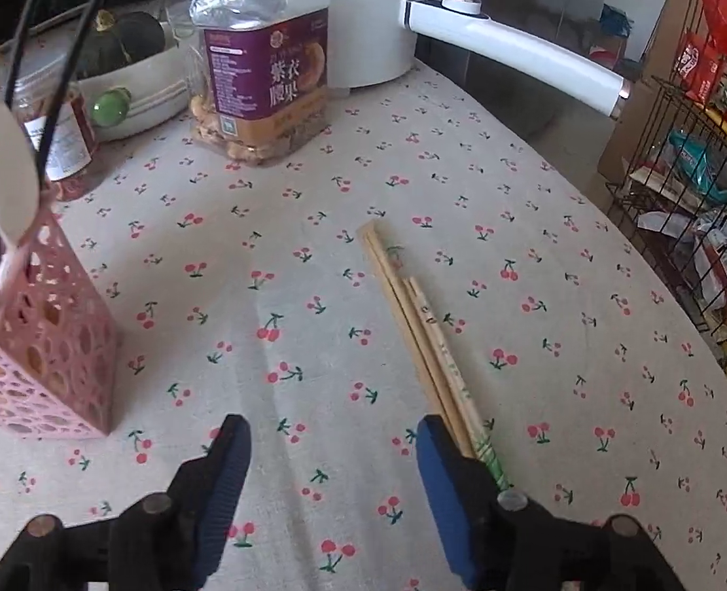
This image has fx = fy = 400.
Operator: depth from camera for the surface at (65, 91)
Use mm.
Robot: 103 millimetres
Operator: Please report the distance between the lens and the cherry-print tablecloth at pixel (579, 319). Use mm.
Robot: 227 millimetres
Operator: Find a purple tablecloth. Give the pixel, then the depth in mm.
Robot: No purple tablecloth in view, so I can't say.
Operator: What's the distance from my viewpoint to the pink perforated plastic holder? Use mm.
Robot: 117 millimetres
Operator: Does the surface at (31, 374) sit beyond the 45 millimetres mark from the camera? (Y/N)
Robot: Y
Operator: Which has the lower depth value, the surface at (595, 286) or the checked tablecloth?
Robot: I don't see a checked tablecloth.
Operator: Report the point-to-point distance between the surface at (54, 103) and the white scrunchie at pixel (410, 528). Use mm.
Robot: I can't answer that: there isn't a white scrunchie in the photo.
